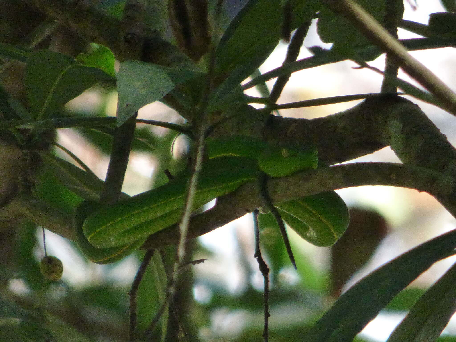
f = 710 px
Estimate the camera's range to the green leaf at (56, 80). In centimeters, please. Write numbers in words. Forty-four centimetres.
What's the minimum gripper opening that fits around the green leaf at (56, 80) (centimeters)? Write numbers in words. Four centimetres.
